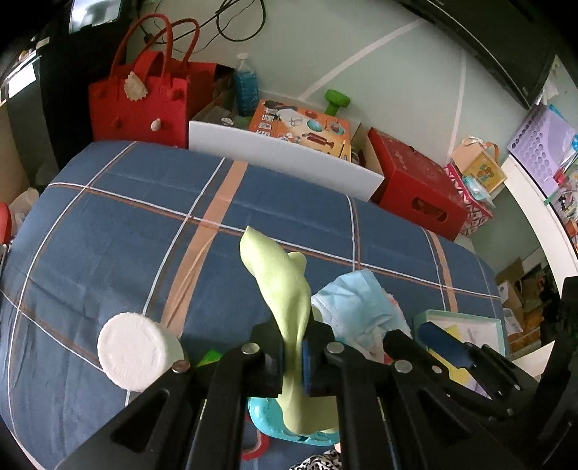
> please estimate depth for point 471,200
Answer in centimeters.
Point 471,200 appears at a camera distance of 52.5 cm.
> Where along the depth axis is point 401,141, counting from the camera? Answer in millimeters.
The z-distance from the camera to point 401,141 is 608 mm.
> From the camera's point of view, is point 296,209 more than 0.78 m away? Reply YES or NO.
NO
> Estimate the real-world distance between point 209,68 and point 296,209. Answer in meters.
The 3D distance between point 209,68 and point 296,209 comes to 0.370 m.
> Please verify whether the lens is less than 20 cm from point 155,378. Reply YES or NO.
YES
